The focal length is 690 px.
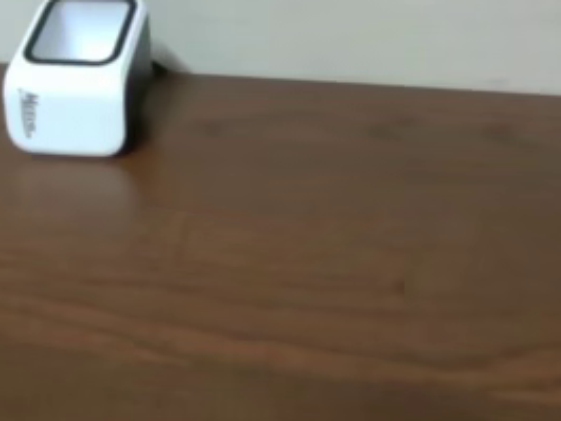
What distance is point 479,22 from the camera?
55.9cm

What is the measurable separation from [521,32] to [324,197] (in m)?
0.243

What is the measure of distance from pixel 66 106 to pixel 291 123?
0.171 m

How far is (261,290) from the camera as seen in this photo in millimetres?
374

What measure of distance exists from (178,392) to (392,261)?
0.147 metres

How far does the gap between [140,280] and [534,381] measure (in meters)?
0.206

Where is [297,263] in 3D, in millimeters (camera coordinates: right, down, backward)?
(9, 30, -394)

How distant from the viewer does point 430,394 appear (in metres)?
0.317

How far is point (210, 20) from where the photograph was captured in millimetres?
590

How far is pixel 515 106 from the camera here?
1.864ft

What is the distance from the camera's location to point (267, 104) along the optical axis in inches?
22.37

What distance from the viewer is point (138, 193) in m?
0.454

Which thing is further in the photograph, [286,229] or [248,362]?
[286,229]

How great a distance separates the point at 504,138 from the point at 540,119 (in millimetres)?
51

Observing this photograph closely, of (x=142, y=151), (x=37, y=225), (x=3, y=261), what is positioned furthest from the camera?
(x=142, y=151)

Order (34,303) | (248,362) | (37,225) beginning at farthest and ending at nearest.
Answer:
1. (37,225)
2. (34,303)
3. (248,362)

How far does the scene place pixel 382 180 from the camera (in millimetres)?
470

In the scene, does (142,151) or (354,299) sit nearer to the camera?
(354,299)

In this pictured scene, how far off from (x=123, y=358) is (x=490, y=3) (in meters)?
0.406

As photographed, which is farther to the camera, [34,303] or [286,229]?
[286,229]

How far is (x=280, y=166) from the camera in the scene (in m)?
0.485

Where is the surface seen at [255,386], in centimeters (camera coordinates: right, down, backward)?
(-1.2, 8.0, -31.9)

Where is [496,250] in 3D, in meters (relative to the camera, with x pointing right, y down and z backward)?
(0.126, 0.023, -0.406)
